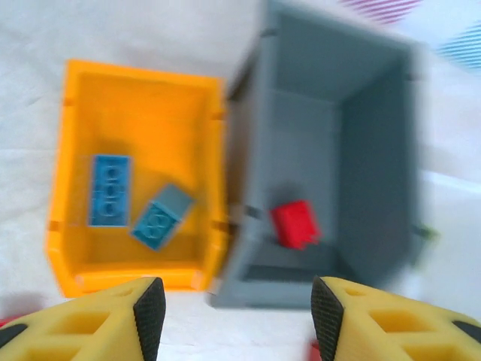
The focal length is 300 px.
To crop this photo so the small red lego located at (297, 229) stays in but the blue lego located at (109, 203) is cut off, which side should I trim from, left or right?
Left
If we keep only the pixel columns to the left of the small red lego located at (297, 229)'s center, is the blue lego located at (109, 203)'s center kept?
Yes
